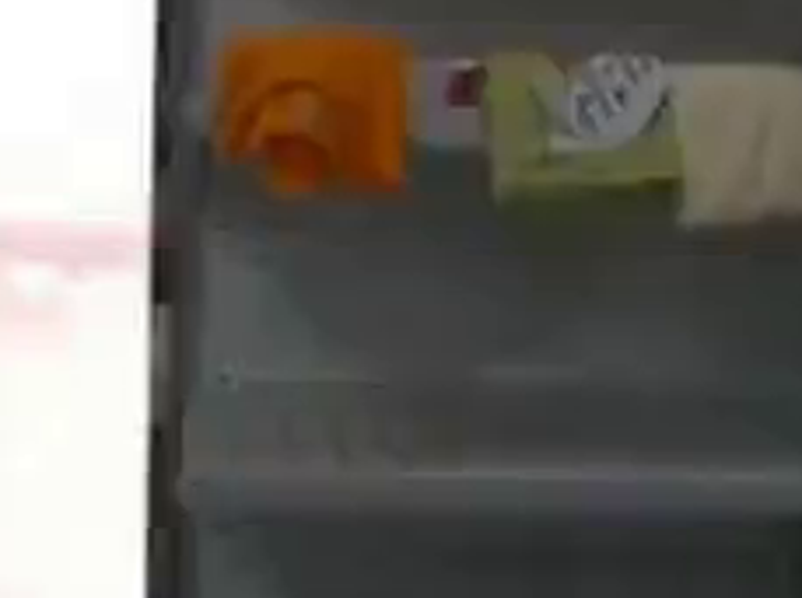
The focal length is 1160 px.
The physical width of the cloth at (x=306, y=120) comes out to 0.172m.
The cloth at (x=306, y=120) sits 1.053m from the camera.
